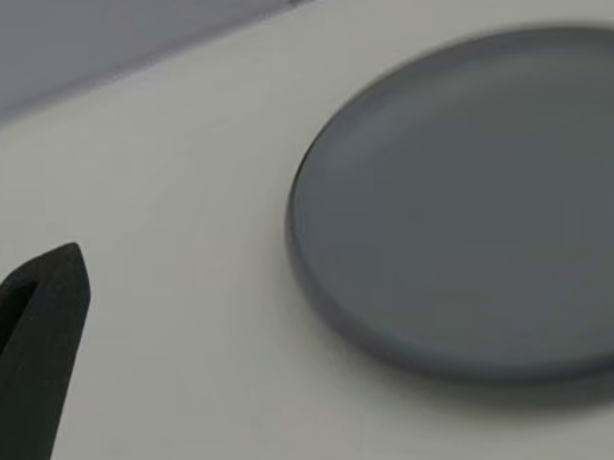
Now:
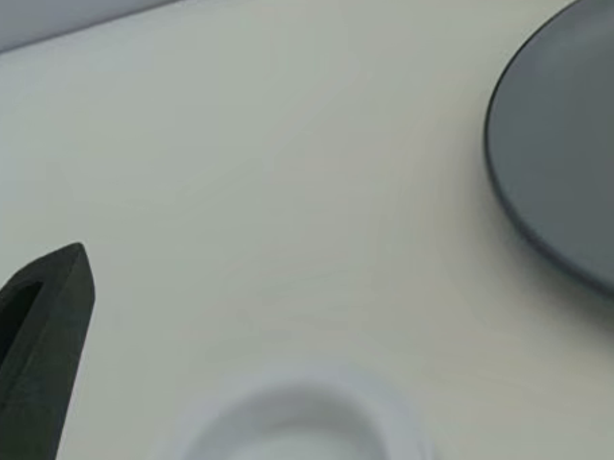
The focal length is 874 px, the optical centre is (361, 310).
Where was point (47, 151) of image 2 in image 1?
out of view
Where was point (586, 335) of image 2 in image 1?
[401, 403]
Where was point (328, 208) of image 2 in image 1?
[156, 317]
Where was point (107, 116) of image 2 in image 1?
out of view
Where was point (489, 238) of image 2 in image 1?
[306, 326]
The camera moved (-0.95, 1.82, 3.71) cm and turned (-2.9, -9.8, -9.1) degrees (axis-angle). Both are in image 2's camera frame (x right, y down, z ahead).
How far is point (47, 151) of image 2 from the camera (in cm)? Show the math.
Match in image 1: out of view, so can't triangulate
Estimated depth ≈ 49.8 cm
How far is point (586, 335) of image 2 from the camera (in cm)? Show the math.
Match in image 1: (401, 403)
Lens distortion: small
Without the rotation = (401, 403) rotated by (2.9, 9.8, 9.1) degrees = (540, 377)
Disparity in x = 540 - 586 = -46 px
Pixels from centre = 540 - 361 = 179 px
Depth = (focal length · move right - pixels from centre · move ahead) / disparity = (874 · (-0.95) - 179 · 3.71) / (-46) = (-830.3 - 664.09) / (-46) = -1494.39 / (-46) = 32.5 cm
